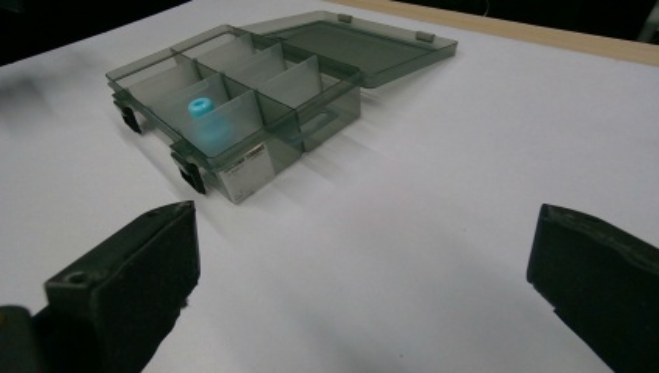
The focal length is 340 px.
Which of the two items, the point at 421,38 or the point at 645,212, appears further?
the point at 421,38

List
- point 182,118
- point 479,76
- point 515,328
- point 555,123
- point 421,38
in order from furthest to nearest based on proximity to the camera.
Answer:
point 421,38, point 479,76, point 182,118, point 555,123, point 515,328

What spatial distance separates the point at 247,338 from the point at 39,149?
0.29 metres

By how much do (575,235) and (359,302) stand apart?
11.1 centimetres

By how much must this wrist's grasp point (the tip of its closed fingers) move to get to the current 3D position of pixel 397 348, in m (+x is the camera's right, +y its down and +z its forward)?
(0.021, 0.065, 0.035)

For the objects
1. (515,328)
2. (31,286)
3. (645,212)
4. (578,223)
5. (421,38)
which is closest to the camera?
(578,223)

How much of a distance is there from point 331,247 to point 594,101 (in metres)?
0.23

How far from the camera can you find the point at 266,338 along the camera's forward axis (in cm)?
15.9

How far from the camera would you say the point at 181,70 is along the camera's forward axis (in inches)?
11.74

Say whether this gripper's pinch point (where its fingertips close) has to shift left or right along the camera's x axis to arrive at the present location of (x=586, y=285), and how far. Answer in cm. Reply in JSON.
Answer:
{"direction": "right", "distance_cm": 4.6}

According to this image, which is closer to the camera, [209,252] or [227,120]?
[209,252]

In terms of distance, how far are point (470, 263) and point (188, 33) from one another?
1.588 ft

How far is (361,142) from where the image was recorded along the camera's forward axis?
0.26 meters

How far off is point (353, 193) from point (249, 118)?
0.10 m

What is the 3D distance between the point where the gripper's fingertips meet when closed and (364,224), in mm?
90

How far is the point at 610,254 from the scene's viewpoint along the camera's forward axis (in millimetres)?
66

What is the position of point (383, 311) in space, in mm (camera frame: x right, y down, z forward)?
(26, 60, 160)

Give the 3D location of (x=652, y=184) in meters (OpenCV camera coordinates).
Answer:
(0.182, -0.001, 0.189)

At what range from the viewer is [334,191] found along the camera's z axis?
223 mm

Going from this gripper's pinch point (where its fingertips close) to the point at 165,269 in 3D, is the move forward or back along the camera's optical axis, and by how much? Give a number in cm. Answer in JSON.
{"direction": "back", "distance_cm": 4.2}

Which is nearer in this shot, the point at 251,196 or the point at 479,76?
the point at 251,196

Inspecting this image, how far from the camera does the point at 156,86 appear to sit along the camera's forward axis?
0.951ft

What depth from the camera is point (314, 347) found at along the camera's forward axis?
0.15m

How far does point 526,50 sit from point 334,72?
7.64 inches

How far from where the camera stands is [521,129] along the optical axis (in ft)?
0.79

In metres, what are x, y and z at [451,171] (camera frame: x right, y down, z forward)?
(0.080, -0.010, 0.221)

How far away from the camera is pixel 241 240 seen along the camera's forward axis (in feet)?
0.67
